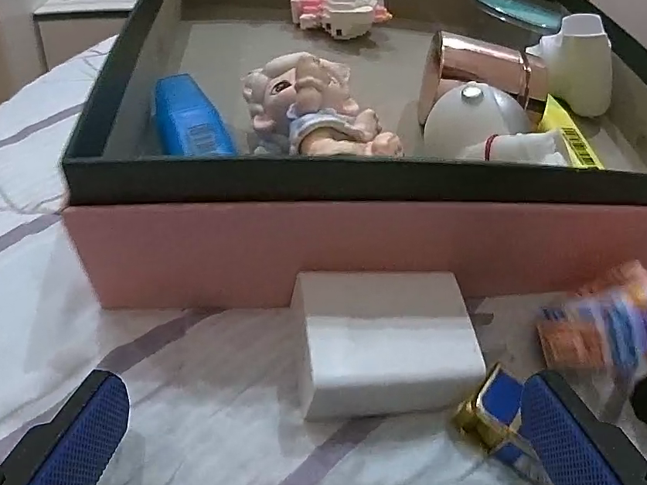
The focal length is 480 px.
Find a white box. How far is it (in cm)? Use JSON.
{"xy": [386, 339], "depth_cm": 12.4}
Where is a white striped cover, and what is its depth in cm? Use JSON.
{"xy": [23, 285], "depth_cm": 13.7}
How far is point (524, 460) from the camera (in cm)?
11.9
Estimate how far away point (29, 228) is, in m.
0.15
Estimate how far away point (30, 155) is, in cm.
17.9
